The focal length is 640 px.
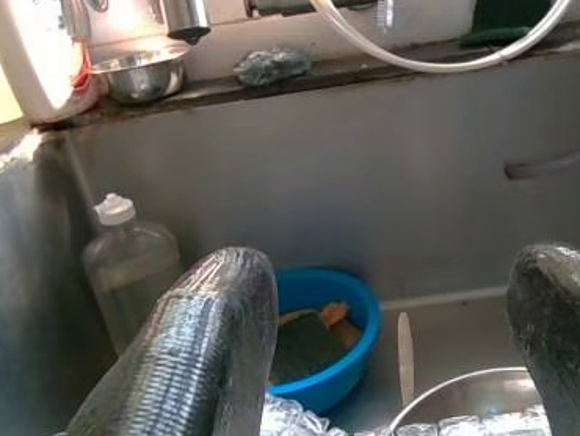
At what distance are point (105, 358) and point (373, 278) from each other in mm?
249

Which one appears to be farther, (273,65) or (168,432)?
(273,65)

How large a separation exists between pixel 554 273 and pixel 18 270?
45.2cm

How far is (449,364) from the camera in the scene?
1.623ft

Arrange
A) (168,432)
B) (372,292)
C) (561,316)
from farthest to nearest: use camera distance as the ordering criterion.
(372,292), (561,316), (168,432)

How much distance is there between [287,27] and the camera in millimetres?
543

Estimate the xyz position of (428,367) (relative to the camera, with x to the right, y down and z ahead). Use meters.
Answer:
(0.114, 0.122, 0.497)

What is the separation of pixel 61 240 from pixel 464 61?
0.36m

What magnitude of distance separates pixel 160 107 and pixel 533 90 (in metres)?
0.32

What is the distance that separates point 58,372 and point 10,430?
0.07 m

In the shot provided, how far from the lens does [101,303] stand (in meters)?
0.54

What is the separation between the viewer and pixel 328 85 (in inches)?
20.30

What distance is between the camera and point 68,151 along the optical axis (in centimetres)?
55.4

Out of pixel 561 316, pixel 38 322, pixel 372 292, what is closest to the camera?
pixel 561 316

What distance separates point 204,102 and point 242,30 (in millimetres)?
77

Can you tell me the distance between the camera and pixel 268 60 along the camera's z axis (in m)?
0.53

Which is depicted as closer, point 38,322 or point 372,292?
point 38,322

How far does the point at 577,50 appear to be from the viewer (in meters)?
0.48

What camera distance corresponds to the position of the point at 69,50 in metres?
0.55

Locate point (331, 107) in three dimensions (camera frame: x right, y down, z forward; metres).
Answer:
(0.036, -0.094, 0.525)

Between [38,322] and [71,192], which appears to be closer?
[38,322]

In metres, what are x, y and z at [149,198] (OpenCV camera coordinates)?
(-0.125, -0.018, 0.575)

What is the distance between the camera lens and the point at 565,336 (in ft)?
0.25
